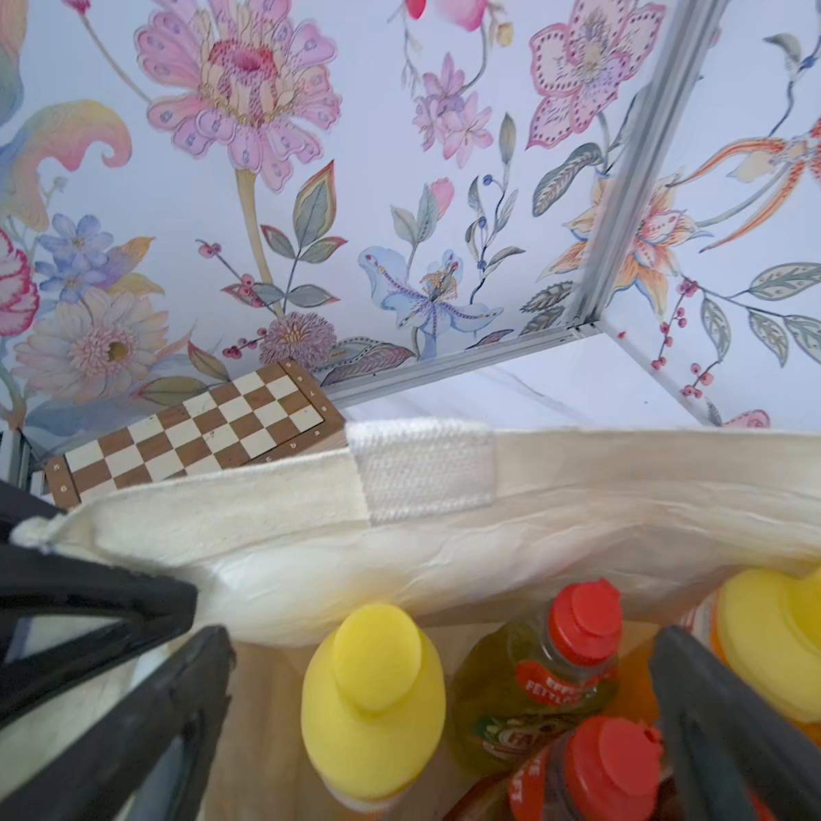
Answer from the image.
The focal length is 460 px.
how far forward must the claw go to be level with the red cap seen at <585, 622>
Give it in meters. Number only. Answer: 0.069
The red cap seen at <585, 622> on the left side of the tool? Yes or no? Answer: no
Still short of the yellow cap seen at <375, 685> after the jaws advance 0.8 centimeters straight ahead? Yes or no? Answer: yes
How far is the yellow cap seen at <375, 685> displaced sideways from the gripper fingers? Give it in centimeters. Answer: left 1.9
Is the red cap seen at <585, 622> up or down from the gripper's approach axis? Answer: down
